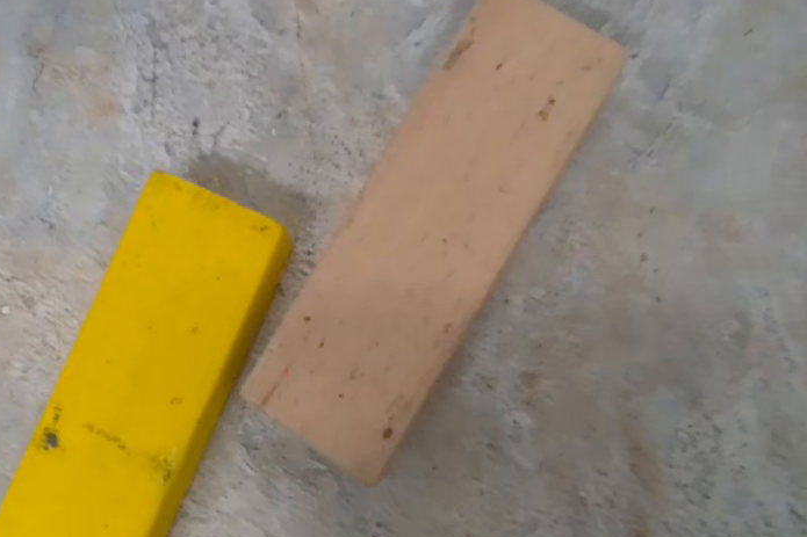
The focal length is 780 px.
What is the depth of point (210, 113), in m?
0.173
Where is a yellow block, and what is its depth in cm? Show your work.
Position in the image: (188, 288)
Endpoints: (51, 398), (197, 462)
Span in the image = sqrt((197 - 51)**2 + (462 - 398)**2) = 159 px
Physical span ~ 3.1 cm
Depth = focal length * physical span / span in the image = 780 * 3.1 / 159 = 15.2 cm
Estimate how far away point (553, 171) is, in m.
0.146
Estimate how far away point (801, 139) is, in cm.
15.5
